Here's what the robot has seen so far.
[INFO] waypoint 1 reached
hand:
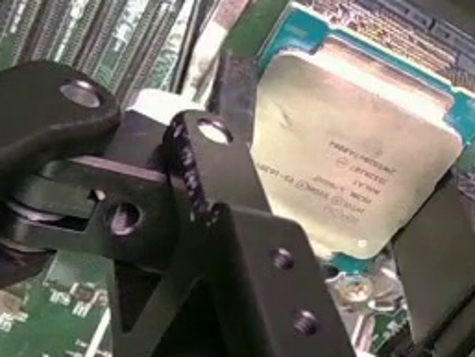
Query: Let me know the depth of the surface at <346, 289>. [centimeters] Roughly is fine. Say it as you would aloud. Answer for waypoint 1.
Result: Eighteen centimetres.
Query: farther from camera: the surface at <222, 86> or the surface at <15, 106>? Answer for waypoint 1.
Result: The surface at <222, 86>.
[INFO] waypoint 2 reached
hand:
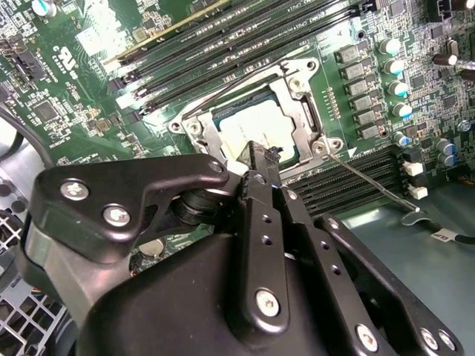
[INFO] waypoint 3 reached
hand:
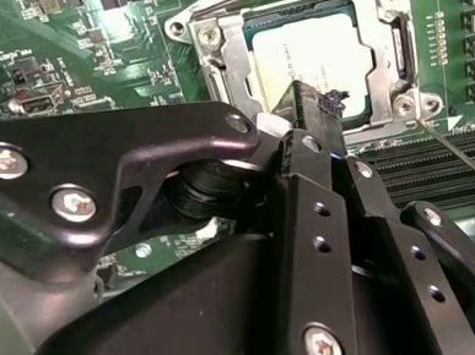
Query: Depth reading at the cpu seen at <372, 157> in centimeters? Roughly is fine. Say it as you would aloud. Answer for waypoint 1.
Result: Fourteen centimetres.
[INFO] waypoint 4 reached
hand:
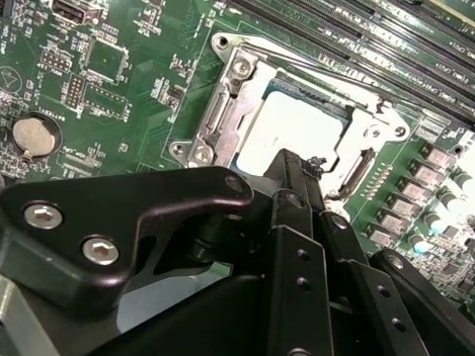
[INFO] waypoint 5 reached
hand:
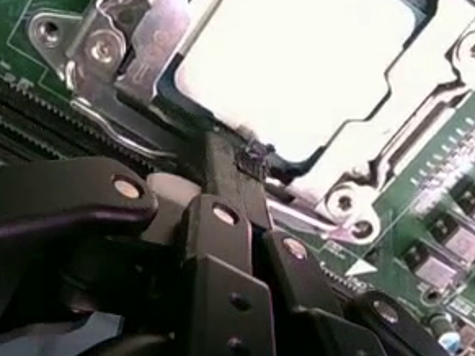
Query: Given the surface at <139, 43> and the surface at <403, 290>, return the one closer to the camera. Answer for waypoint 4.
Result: The surface at <403, 290>.
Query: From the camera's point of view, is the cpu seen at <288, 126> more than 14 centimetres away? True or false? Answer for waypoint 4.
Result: True.
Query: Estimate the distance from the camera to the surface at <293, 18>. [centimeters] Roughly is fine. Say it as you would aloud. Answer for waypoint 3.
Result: Eighteen centimetres.
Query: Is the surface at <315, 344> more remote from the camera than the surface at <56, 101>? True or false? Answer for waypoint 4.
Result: False.
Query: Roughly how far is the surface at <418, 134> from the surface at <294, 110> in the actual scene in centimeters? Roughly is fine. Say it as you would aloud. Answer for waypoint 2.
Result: Nine centimetres.
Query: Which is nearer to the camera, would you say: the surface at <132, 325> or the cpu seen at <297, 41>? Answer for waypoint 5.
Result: The surface at <132, 325>.
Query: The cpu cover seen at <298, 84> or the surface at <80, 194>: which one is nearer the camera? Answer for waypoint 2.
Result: The surface at <80, 194>.
